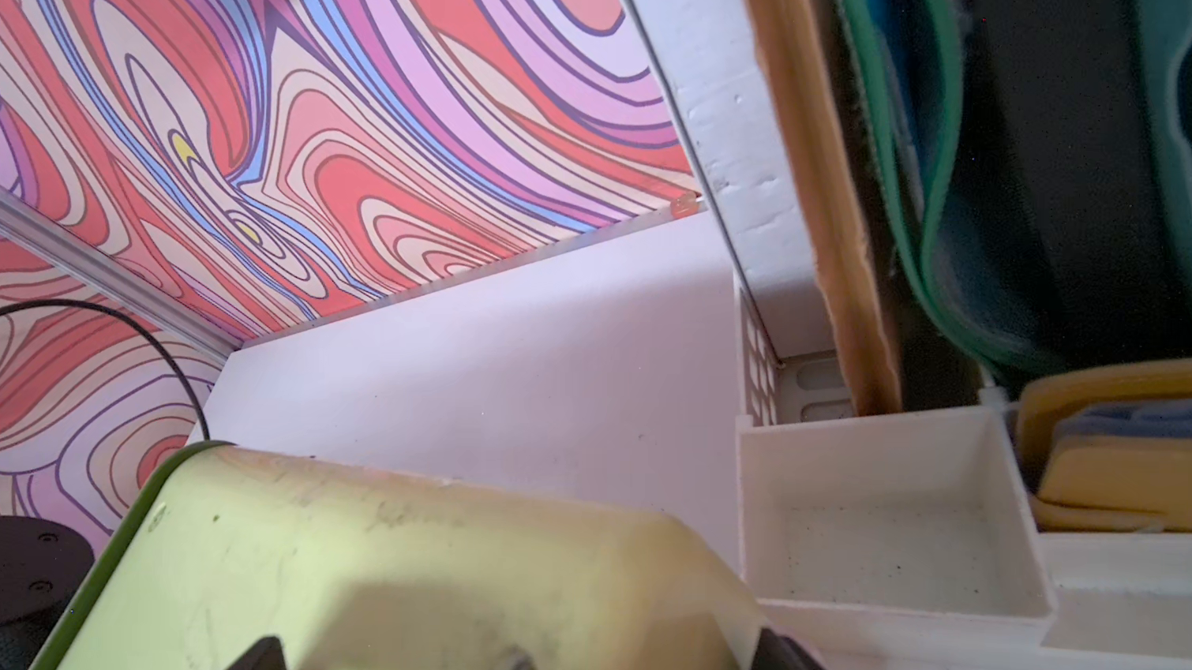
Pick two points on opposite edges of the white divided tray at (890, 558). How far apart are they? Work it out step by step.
Physical size ≈ 9.4 cm
Edge pixels: (883, 417), (905, 654)
Apparent size = √((905 - 883)² + (654 - 417)²) = 238 px
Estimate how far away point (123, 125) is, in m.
0.537
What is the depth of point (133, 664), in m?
0.117
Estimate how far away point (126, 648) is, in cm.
12.0
